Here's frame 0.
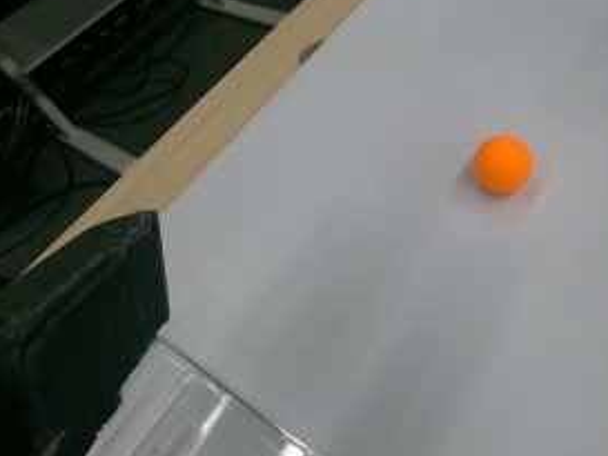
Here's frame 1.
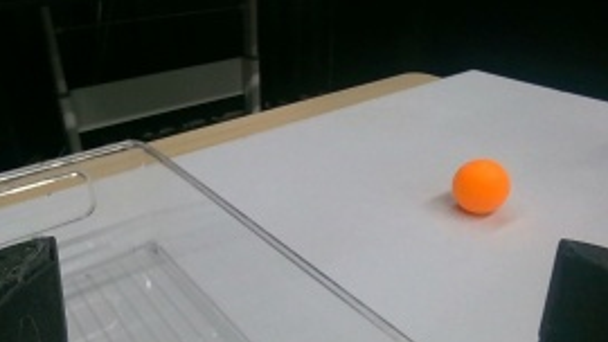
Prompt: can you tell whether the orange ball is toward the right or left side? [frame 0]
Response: Right

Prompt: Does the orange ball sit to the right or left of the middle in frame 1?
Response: Right

